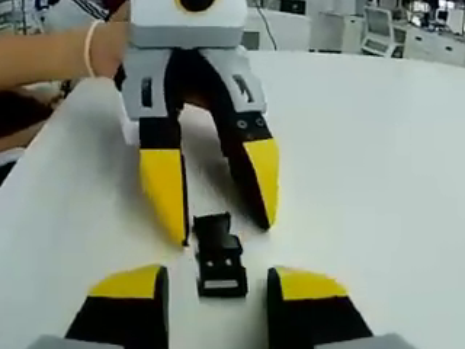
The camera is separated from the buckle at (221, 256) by 13.3 cm.
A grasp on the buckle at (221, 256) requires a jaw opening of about 2.1 cm.
